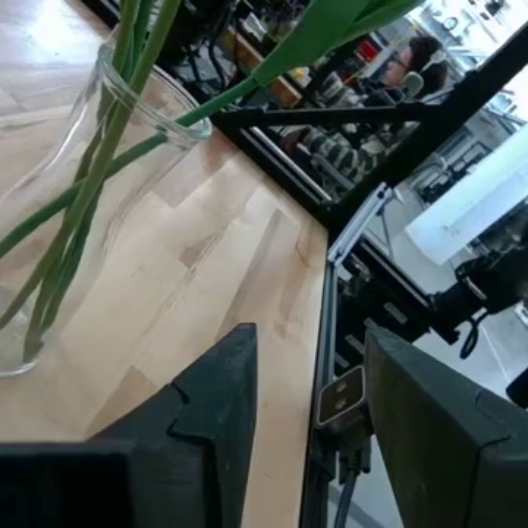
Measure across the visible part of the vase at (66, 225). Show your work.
Real size ≈ 4.4 cm
Edges: (14, 187), (106, 255)
Apparent size = √((106 - 14)² + (255 - 187)²) = 114 px
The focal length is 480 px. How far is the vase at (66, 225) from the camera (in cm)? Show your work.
Distance = focal length · real size / apparent size = 480 · 4.4 / 114 = 18.5 cm
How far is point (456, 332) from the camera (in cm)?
80.4
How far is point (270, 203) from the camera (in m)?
0.64
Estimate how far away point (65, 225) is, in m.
0.18
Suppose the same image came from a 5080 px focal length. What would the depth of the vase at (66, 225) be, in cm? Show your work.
Distance = focal length · real size / apparent size = 5080 · 4.4 / 114 = 196.1 cm
